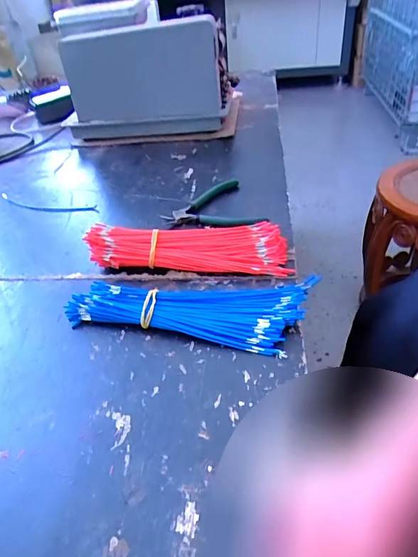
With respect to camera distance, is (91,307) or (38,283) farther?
(38,283)

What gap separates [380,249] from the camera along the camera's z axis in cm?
101.0

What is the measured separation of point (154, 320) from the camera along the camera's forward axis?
44.3 centimetres

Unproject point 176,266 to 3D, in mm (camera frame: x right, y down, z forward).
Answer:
(-40, -14, 513)

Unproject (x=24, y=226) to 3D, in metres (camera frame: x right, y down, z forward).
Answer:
(-0.289, -0.082, 0.657)

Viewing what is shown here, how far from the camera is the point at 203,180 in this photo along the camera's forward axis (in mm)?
700

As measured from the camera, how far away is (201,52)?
0.835 meters

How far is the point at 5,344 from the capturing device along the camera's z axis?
0.462 meters

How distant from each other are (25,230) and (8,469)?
15.68 inches

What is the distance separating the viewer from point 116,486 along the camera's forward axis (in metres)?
0.327

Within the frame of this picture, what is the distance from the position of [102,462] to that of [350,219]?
141.7 centimetres

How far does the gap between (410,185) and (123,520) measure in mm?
935

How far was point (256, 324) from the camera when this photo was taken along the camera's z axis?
1.387ft

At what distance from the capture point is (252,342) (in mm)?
416

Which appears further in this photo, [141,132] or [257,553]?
[141,132]

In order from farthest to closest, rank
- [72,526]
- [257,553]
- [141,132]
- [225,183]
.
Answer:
[141,132] > [225,183] > [72,526] > [257,553]

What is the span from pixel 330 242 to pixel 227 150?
0.786 metres

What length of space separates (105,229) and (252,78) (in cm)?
76.5

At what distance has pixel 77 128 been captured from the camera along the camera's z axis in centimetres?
88.9

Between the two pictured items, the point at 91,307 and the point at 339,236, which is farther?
the point at 339,236

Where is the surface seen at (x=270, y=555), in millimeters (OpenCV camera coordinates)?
(35, 159, 241)

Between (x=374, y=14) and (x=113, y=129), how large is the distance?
186.4cm

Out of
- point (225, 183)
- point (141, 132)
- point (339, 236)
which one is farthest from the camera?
point (339, 236)
